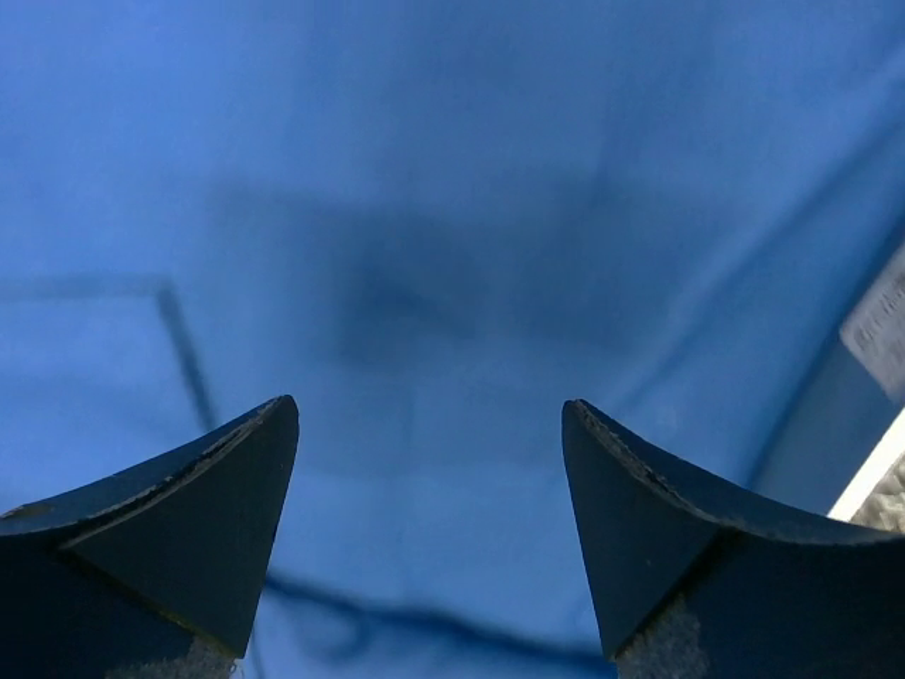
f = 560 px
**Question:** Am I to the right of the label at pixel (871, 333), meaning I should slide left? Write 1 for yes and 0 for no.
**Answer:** 0

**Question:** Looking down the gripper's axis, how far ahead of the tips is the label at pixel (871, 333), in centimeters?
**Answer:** 2.7 cm

